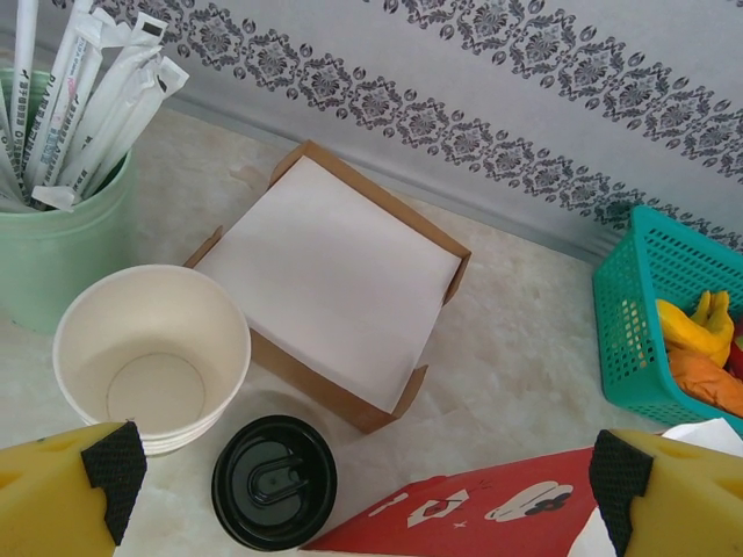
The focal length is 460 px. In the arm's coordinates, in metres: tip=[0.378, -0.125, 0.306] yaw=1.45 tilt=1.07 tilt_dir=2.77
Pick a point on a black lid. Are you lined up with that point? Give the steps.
Black lid: at (274, 480)
Going straight down, the gripper lands at: (197, 530)
Error right in the picture ≈ 0.047 m
Error up in the picture ≈ 0.034 m
Picture right, in the arm's axes = (cos(yaw), sin(yaw)) = (cos(1.45), sin(1.45)) = (0.121, 0.993)
Picture up, in the arm's axes = (-sin(yaw), cos(yaw)) = (-0.993, 0.121)
Move = error right * picture right + error up * picture up = 0.047 * (0.121, 0.993) + 0.034 * (-0.993, 0.121) = (-0.028, 0.051) m
New position = tip + move = (0.378, -0.125) + (-0.028, 0.051) = (0.350, -0.074) m
Length of the move = sqrt((-0.028)^2 + 0.051^2) = 0.058 m
Lined up (within 0.02 m)? 0.058 >= 0.02, so no
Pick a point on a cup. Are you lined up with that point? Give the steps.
Cup: at (151, 351)
Going straight down, the gripper lands at: (197, 530)
Error right in the picture ≈ -0.057 m
Error up in the picture ≈ 0.103 m
Picture right, in the arm's axes = (cos(yaw), sin(yaw)) = (cos(1.45), sin(1.45)) = (0.121, 0.993)
Picture up, in the arm's axes = (-sin(yaw), cos(yaw)) = (-0.993, 0.121)
Move = error right * picture right + error up * picture up = -0.057 * (0.121, 0.993) + 0.103 * (-0.993, 0.121) = (-0.109, -0.044) m
New position = tip + move = (0.378, -0.125) + (-0.109, -0.044) = (0.269, -0.169) m
Length of the move = sqrt((-0.109)^2 + (-0.044)^2) = 0.118 m
Lined up (within 0.02 m)? 0.118 >= 0.02, so no
